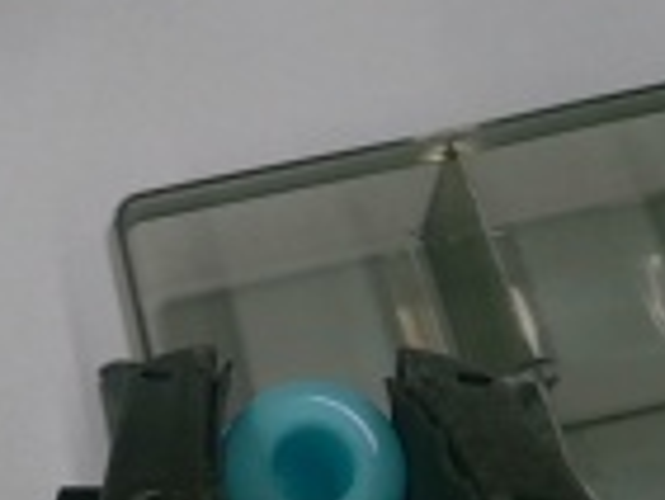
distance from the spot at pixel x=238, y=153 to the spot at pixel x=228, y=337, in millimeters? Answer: approx 47 mm
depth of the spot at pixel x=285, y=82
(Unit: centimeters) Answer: 25.2 cm or so.
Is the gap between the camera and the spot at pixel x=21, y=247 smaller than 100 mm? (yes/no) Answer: no
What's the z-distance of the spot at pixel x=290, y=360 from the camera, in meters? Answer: It's 0.219 m away.
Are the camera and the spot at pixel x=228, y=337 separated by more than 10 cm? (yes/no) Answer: yes
